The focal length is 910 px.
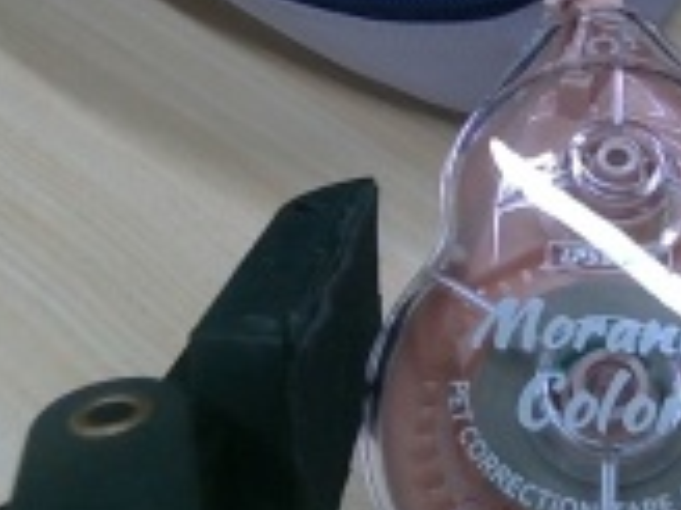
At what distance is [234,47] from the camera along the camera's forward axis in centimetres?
23.4

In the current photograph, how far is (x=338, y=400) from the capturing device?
0.272ft

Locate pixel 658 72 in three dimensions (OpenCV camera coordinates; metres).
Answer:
(0.036, -0.021, 0.098)

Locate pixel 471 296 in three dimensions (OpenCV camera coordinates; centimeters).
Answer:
(1.3, 0.4, 8.6)

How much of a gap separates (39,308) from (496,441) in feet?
0.47

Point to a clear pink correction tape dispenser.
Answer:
(608, 391)

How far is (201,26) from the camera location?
9.39 inches

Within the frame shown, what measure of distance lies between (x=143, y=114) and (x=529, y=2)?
100mm

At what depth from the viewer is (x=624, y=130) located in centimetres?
9.2

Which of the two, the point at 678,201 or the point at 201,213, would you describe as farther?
the point at 201,213

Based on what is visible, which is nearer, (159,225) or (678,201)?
(678,201)

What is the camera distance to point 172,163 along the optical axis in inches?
8.56

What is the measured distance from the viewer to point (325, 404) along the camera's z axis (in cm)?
7.9

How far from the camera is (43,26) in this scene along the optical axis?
24.4cm

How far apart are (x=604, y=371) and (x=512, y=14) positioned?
4.34 inches

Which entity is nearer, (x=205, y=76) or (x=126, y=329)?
(x=126, y=329)

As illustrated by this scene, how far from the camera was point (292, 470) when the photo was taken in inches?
2.90
